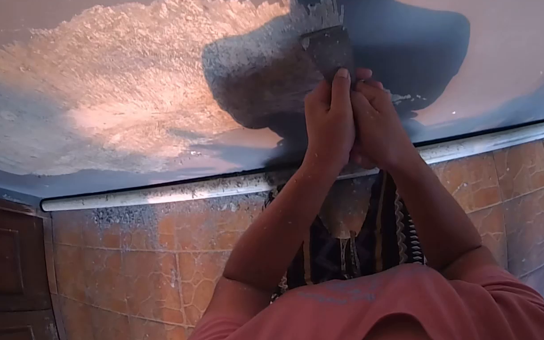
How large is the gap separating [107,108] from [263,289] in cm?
38.7

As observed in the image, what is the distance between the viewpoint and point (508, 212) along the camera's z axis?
0.672 m

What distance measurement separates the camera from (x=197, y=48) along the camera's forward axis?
1.013 feet

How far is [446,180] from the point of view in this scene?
767 millimetres

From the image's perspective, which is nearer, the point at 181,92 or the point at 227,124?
the point at 181,92

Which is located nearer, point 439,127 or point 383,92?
point 383,92

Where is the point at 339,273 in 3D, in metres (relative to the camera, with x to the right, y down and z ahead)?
(0.145, 0.227, 0.554)

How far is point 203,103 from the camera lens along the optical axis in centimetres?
44.7

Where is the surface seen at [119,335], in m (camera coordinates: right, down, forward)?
(-0.653, 0.732, 0.891)

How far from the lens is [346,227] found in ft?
2.725

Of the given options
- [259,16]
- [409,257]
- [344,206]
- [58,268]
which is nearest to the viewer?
[259,16]

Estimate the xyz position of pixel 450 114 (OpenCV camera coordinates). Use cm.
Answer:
(45.7, -13.4, 57.9)

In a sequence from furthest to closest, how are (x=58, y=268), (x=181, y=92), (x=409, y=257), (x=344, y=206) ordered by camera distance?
(x=58, y=268) → (x=344, y=206) → (x=409, y=257) → (x=181, y=92)

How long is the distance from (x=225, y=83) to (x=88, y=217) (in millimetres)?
1088

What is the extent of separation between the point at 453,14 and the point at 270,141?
0.486m

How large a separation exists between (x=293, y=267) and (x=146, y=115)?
438mm

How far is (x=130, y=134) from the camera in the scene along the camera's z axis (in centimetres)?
52.6

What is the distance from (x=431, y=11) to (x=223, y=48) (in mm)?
271

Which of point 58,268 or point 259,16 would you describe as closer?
point 259,16

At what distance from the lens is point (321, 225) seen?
25.92 inches

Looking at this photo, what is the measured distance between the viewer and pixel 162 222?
973 millimetres

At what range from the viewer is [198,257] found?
3.009 ft

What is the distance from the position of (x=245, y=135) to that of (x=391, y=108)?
0.379 metres
